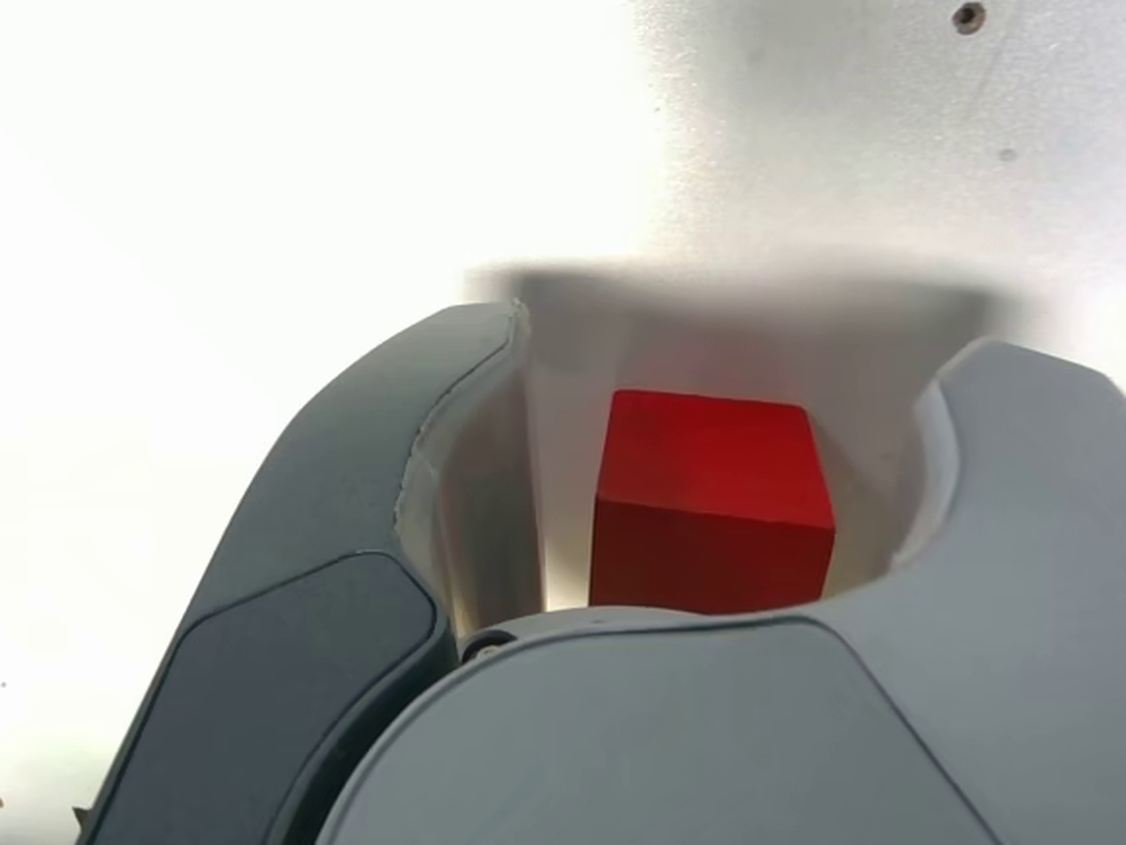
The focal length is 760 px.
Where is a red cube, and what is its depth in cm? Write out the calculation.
Pixel: (711, 513)
Edge pixels: (596, 495), (832, 516)
Size in the image = sqrt((832 - 596)^2 + (516 - 495)^2) = 237 px
Actual size: about 3.8 cm
Distance from the camera = focal length * actual size / size in the image = 760 * 3.8 / 237 = 12.2 cm
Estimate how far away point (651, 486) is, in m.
0.127
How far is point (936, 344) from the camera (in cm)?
14.4
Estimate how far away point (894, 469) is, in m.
0.158
